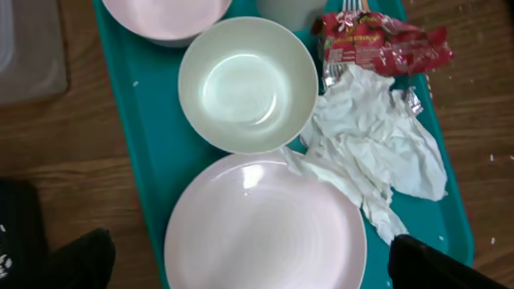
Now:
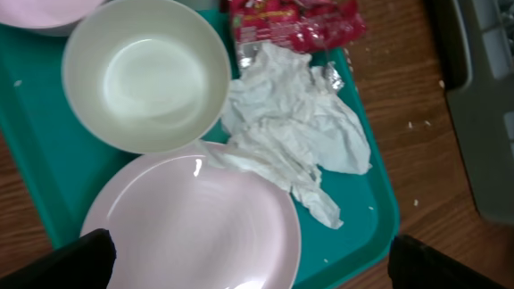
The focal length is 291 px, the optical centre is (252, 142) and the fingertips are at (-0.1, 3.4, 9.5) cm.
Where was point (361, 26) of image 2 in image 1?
[448, 54]
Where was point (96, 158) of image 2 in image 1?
[188, 153]
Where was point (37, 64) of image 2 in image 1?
[152, 69]
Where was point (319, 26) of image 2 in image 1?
[403, 52]
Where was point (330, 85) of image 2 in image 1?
[410, 108]
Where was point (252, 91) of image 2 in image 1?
[333, 107]
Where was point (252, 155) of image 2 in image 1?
[330, 167]
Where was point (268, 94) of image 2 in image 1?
[347, 111]
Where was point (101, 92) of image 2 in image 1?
[200, 95]
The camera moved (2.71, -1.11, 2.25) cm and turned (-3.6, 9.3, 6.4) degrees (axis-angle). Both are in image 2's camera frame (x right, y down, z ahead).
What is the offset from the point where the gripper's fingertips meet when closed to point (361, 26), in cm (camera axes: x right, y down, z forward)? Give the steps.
In image 1: (448, 54)
Lens distortion: small, but the parallax is too slight for a reliable depth
Depth ≈ 27.0 cm
Right of the camera ≈ 10.2 cm
Down from the camera ≈ -10.9 cm
Offset = (right, down, depth) - fingertips = (10.2, -10.9, 27.0) - (-0.1, 3.4, 9.5) = (10.3, -14.3, 17.5) cm
Would closing now pinch that exact spot? no
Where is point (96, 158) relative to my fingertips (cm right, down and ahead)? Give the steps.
In image 1: (188, 153)
Lens distortion: small
Without the rotation = (188, 153) rotated by (3.6, -9.3, -6.4) degrees = (137, 145)
Disparity in x = 137 - 96 = 41 px
Pixels from centre = 137 - 252 = -115 px
Depth = (focal length × move right - pixels from centre × move ahead) / disparity = (291 × 2.71 - (-115) × 2.25) / 41 = (788.61 - (-258.75)) / 41 = 1047.36 / 41 = 25.5 cm
Right of the camera = (x - centre x) × depth / focal length = (96 - 252) × 25.5 / 291 = -13.7 cm
Down from the camera = (y - centre y) × depth / focal length = (158 - 142) × 25.5 / 291 = 1.4 cm
Offset = (right, down, depth) - fingertips = (-13.7, 1.4, 25.5) - (-0.1, 3.4, 9.5) = (-13.6, -2.0, 16.0) cm
Would closing now pinch that exact spot? no
